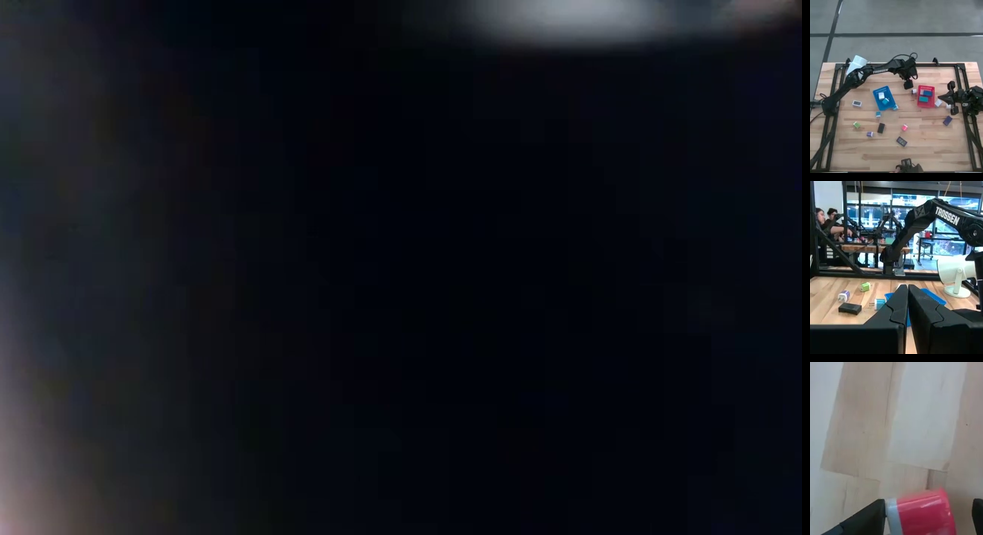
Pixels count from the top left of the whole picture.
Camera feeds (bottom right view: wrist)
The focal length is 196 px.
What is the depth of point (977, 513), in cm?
10.0
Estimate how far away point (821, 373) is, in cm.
13.6
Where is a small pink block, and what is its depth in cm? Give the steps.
Pixel: (921, 519)
Edge pixels: (889, 527), (951, 512)
Apparent size = sqrt((951 - 889)^2 + (527 - 512)^2) = 64 px
True size ≈ 3.3 cm
Depth = focal length * true size / apparent size = 196 * 3.3 / 64 = 10.1 cm
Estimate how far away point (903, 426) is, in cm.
13.3
